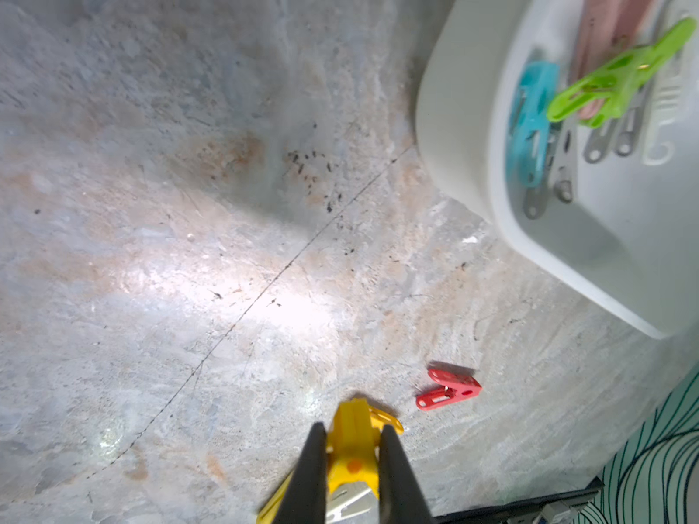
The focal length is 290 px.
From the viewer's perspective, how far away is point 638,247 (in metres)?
0.234

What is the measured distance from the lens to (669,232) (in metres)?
0.222

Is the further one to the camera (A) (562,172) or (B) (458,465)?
(B) (458,465)

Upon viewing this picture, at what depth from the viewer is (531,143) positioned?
6.38 inches

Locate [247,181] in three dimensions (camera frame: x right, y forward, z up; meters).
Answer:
(-0.045, 0.128, 0.033)

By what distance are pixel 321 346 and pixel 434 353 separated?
3.64 inches

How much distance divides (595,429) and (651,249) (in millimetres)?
311

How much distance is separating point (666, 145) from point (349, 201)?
0.785 feet

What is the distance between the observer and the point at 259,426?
0.617 feet

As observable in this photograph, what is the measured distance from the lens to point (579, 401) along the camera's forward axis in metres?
0.349

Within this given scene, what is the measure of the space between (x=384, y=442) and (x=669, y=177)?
0.960 ft

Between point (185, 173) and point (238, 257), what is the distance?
4.0 cm

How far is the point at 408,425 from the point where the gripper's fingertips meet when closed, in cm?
17.8

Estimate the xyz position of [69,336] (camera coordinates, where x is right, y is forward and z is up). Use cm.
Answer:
(-12.4, 12.8, -3.1)

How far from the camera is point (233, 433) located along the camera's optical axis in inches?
7.22

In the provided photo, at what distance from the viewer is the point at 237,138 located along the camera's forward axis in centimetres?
12.1

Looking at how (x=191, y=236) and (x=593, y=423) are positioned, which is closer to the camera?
(x=191, y=236)

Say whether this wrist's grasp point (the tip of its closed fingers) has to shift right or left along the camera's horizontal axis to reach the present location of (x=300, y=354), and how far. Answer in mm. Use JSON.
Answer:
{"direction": "left", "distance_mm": 29}

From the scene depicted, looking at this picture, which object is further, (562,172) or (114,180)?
(562,172)

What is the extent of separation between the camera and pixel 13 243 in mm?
109

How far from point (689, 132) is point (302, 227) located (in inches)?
11.07

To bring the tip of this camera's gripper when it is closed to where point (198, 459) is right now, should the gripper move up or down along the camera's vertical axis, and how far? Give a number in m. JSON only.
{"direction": "down", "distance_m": 0.064}

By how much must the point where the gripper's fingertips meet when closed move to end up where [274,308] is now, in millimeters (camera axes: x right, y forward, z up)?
(-40, 64, 28)

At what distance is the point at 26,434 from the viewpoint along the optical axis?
0.139 metres

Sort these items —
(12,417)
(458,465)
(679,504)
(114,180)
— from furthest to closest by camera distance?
(679,504) → (458,465) → (12,417) → (114,180)

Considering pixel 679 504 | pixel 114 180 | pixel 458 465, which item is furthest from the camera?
pixel 679 504

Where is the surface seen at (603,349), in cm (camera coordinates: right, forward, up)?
(27.4, 31.6, -8.9)
